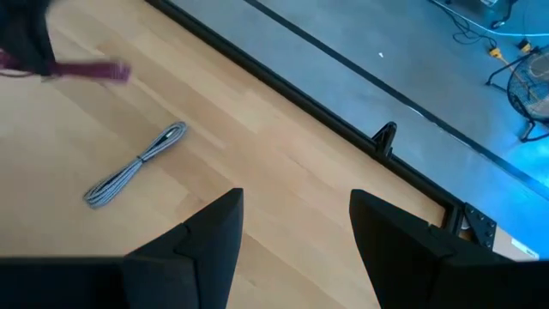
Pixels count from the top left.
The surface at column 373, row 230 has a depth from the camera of 9 centimeters.
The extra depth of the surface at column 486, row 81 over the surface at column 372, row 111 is 44 centimeters.
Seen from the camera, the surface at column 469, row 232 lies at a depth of 46 centimeters.
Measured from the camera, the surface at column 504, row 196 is 168 centimeters away.
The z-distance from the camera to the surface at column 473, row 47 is 237 centimeters.
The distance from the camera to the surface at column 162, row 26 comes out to 53 centimeters.
